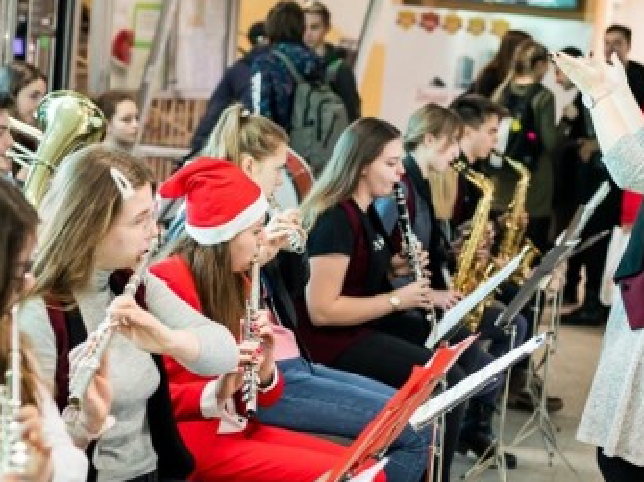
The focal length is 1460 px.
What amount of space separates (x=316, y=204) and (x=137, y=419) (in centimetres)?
158

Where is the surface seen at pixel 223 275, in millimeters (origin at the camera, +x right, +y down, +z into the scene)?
(-209, 74, 3127)

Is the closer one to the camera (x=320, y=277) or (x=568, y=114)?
(x=320, y=277)

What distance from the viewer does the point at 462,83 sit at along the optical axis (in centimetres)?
1031

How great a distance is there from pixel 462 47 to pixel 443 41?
0.14m

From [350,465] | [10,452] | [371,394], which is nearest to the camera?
[10,452]

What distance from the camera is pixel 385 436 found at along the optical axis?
265 cm

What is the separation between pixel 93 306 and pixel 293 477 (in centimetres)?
69

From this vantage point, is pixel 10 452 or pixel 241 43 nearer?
pixel 10 452

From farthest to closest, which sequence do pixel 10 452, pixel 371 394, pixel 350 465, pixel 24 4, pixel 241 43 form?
pixel 241 43 → pixel 24 4 → pixel 371 394 → pixel 350 465 → pixel 10 452

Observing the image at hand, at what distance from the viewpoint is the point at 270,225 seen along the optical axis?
352 centimetres

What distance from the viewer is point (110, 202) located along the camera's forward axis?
258 cm

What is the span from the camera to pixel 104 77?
728cm

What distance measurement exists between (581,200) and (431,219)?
3.75m

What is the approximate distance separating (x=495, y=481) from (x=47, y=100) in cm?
203

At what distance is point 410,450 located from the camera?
3676mm

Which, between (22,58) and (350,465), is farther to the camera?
(22,58)

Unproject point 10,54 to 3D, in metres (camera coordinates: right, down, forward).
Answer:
(-1.35, -0.81, 6.41)

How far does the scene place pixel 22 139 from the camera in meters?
4.73

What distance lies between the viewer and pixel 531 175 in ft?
25.2

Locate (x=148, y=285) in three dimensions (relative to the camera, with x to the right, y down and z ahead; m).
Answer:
(-0.34, 0.09, 2.88)

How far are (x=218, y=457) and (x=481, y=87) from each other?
15.6 ft

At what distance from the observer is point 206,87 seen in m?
8.29
